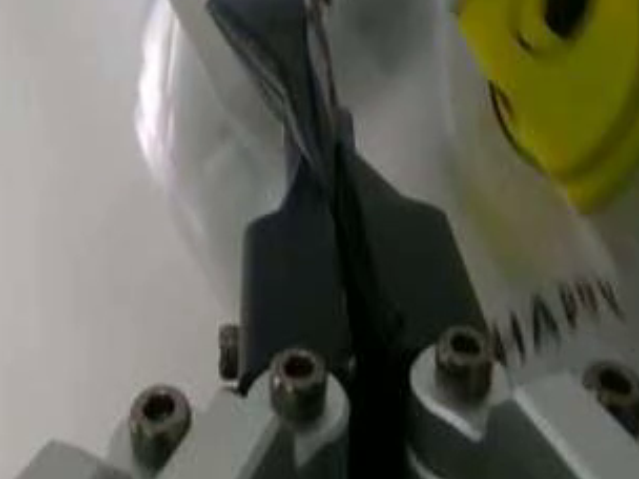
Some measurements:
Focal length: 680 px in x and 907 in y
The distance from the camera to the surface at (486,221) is 32.8 cm.
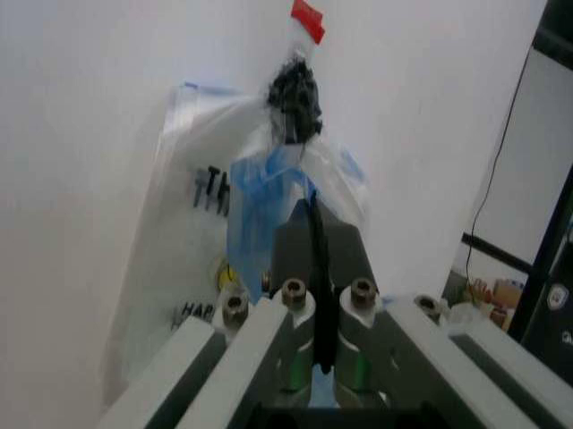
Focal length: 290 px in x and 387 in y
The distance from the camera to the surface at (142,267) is 35.7 cm.
